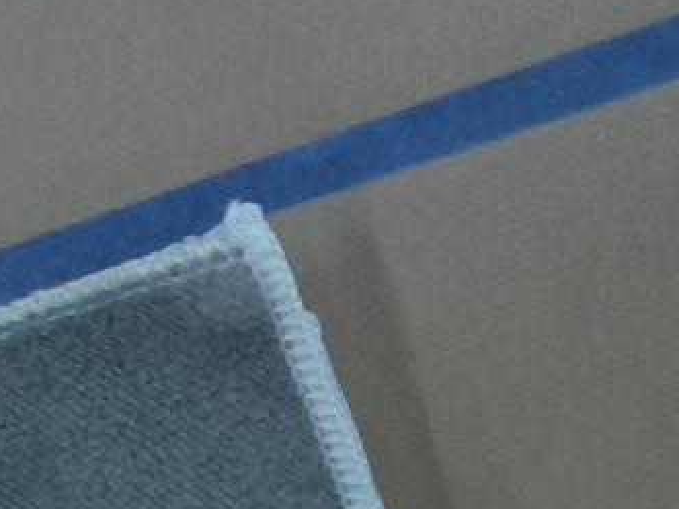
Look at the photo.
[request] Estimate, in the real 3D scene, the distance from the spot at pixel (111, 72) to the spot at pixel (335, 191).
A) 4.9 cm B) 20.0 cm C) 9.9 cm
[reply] A)
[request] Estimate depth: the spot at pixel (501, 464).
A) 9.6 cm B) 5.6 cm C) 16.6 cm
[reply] C)
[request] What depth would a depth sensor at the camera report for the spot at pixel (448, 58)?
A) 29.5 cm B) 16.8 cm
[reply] B)
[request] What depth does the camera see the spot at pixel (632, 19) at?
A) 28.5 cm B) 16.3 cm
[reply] B)
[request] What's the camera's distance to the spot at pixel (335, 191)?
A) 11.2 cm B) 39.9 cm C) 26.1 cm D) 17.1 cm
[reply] D)
